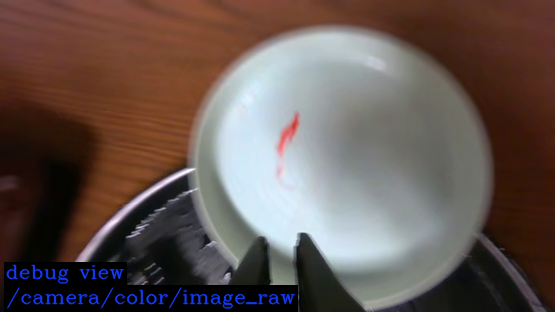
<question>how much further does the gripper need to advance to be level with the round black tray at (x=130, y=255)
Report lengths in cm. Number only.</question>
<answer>9.5</answer>
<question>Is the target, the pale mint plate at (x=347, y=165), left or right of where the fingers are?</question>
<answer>right</answer>
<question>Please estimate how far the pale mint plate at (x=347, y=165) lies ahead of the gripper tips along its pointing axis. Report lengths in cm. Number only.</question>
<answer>10.4</answer>
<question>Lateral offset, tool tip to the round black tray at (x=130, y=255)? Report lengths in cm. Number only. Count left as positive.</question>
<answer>11.5</answer>
